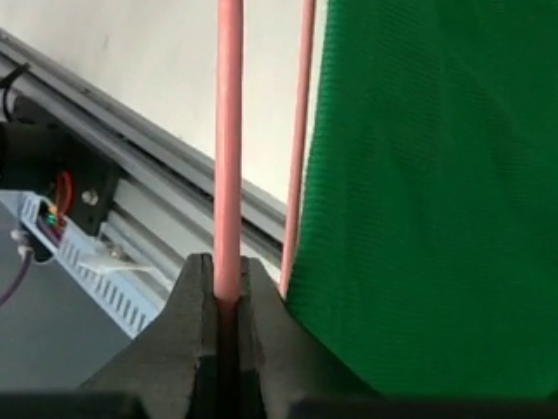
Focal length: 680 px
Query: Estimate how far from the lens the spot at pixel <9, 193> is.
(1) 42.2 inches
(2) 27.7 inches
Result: 2
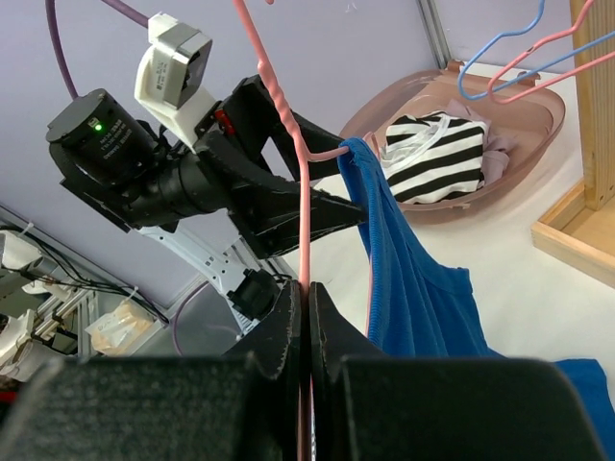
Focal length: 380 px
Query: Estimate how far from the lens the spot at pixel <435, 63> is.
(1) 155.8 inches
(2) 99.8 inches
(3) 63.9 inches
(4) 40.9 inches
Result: 4
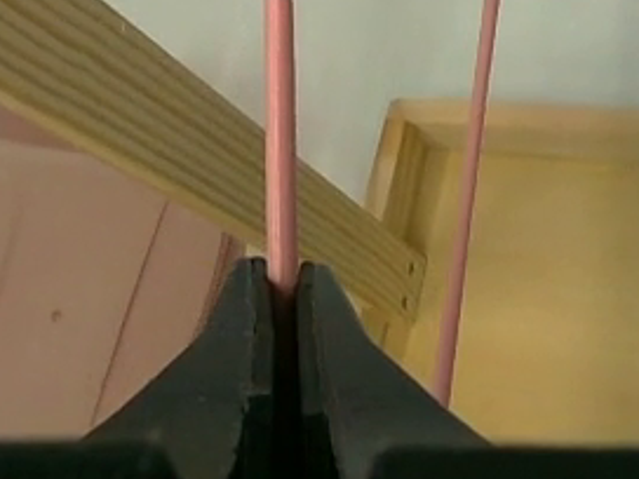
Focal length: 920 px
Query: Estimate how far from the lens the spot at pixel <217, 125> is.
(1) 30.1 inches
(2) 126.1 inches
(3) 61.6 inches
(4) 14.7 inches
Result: 4
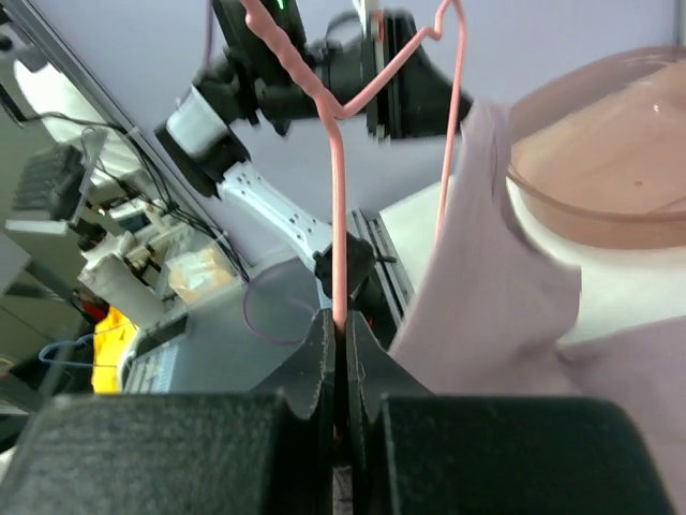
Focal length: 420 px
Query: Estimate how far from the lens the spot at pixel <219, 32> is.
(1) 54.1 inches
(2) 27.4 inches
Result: 2
